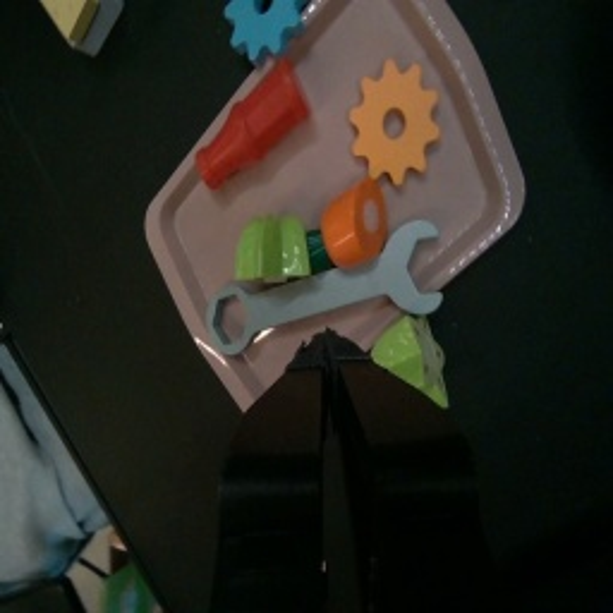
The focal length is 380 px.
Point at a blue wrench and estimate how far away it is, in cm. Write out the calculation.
Pixel: (324, 293)
Opposite edges: (207, 312), (406, 270)
Apparent span = sqrt((406 - 207)**2 + (312 - 270)**2) = 203 px
True span ~ 13.7 cm
Depth = focal length * true span / apparent span = 380 * 13.7 / 203 = 25.6 cm
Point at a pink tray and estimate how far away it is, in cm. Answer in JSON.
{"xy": [492, 168], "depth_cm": 21.2}
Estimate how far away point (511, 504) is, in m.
0.247
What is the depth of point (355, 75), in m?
0.230
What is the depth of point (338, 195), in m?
0.227
